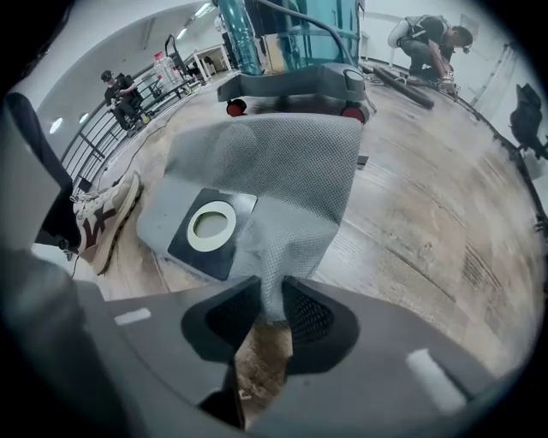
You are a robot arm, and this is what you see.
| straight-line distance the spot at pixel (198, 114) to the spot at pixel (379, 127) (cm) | 72.1 |
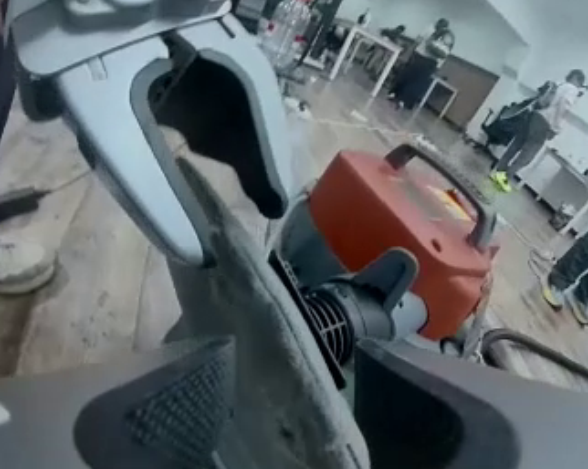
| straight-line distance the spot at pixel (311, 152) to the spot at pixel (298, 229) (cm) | 121.2 |
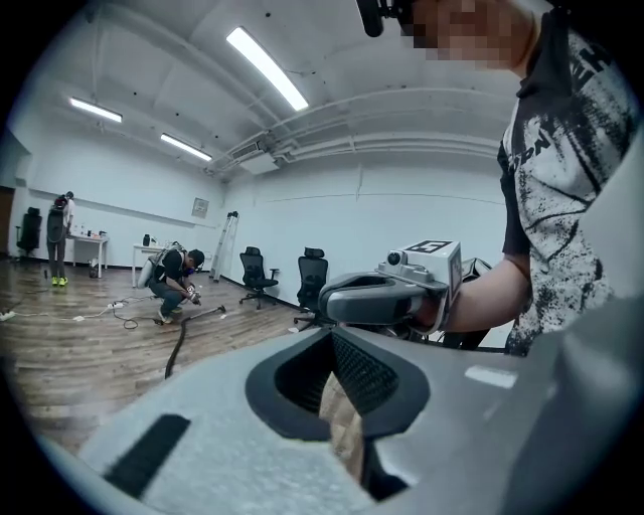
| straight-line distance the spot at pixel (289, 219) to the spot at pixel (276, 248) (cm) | 66.9 |
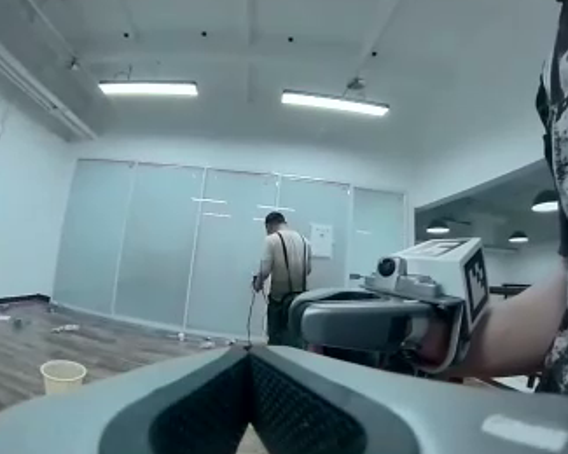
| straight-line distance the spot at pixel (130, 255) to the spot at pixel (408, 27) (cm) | 468.3 |
